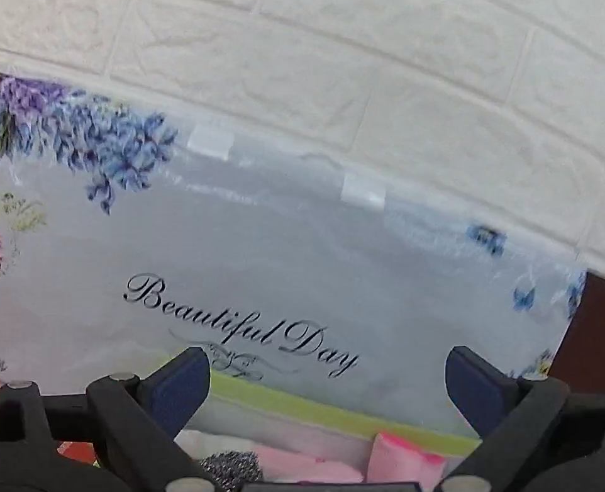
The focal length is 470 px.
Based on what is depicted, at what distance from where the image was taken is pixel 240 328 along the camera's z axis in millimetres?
326

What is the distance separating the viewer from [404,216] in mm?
308

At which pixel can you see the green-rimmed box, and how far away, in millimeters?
(333, 414), 323 millimeters

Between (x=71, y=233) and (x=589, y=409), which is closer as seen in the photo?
(x=589, y=409)

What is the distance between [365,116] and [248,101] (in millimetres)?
84

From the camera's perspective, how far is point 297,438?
0.321 meters

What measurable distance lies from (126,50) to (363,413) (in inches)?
12.92

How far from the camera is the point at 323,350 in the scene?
0.326 meters

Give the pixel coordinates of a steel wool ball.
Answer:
(229, 469)

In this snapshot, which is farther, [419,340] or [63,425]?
[419,340]

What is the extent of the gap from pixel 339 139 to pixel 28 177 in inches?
9.28

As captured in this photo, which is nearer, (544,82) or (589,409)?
(589,409)

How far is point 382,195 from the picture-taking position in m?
0.309

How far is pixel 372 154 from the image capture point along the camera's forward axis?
325 millimetres

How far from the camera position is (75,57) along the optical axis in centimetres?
31.7

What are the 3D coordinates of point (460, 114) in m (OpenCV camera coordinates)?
(0.114, -0.096, 0.316)

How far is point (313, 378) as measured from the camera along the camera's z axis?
0.331m

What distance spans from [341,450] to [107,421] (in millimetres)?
279

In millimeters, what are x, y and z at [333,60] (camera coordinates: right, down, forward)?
(21, -131, 312)
